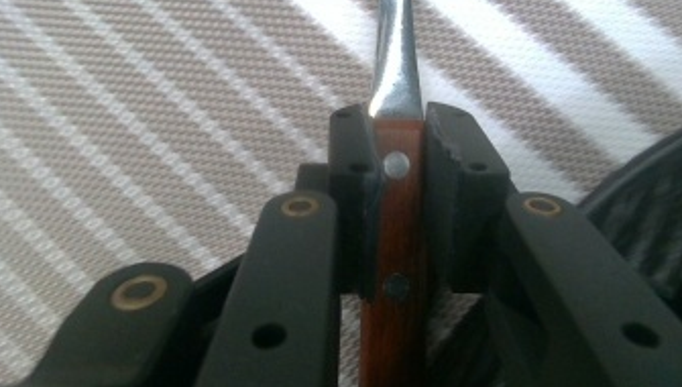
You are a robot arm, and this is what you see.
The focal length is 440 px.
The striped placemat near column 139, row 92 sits 11.6 centimeters from the camera.
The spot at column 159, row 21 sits 11.6 centimeters from the camera.
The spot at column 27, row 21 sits 11.9 centimeters from the camera.
